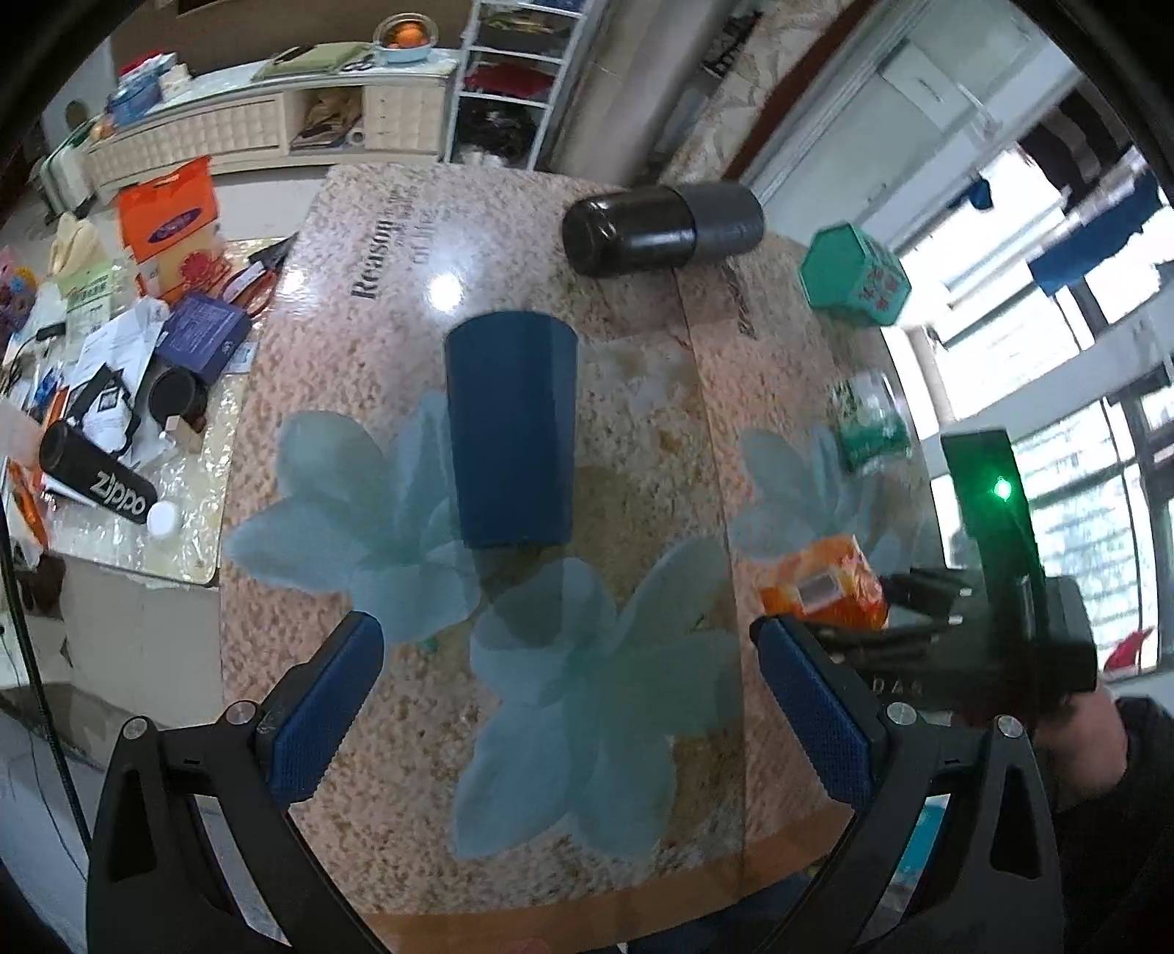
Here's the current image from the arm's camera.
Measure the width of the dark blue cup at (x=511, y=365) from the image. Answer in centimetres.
That'd be about 6.1 cm.
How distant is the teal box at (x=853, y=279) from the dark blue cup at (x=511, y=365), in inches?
roughly 14.4 in
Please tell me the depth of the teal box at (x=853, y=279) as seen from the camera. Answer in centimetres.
34.9 cm or so.
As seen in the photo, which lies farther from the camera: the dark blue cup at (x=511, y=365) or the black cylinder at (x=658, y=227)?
The black cylinder, I'd say.
